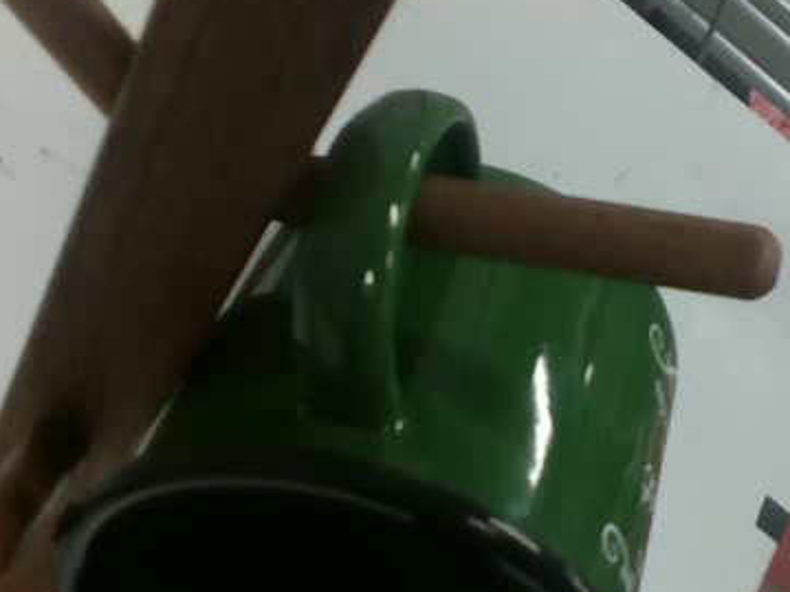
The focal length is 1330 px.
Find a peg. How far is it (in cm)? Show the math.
Location: (590, 240)
Endpoints: (418, 209), (779, 267)
Size in pixels = sqrt((779 - 418)^2 + (267 - 209)^2) = 366 px
Actual size ≈ 4.6 cm
Distance from the camera = focal length * actual size / size in pixels = 1330 * 4.6 / 366 = 16.7 cm
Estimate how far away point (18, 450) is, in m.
0.22
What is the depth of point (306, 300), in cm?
16.3
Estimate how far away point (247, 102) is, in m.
0.16
